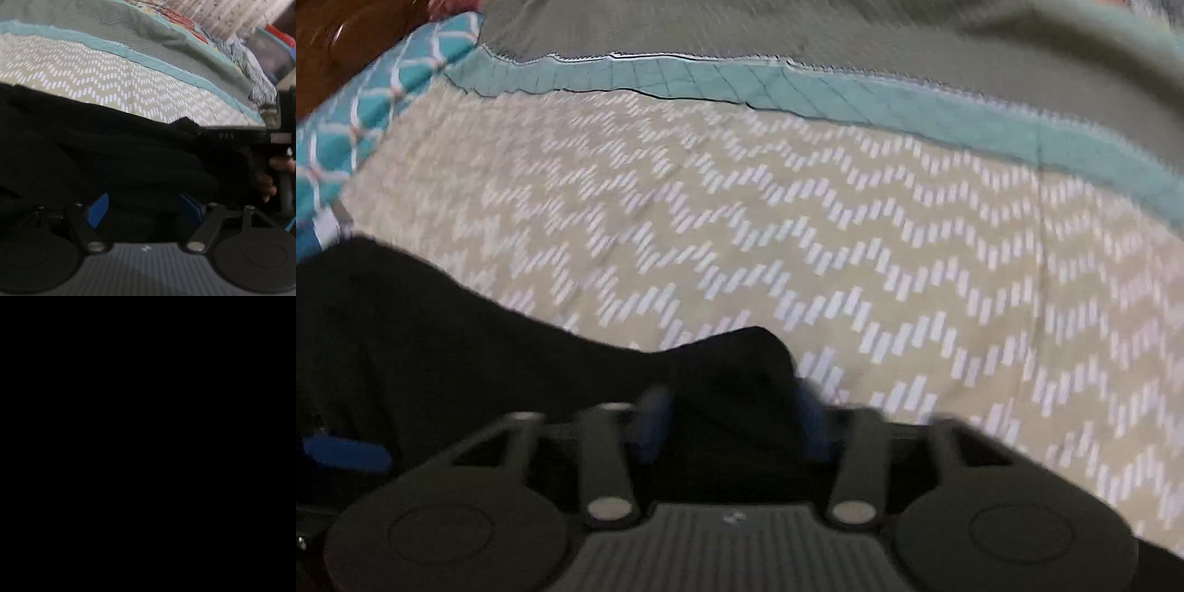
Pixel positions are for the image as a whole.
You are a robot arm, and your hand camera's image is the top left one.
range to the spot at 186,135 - 21.0 cm.
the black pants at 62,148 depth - 13.2 cm.
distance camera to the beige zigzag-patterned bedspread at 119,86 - 24.8 cm.
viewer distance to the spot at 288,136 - 14.7 cm.
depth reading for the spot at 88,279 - 3.9 cm.
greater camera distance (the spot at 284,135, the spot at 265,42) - The spot at 265,42.
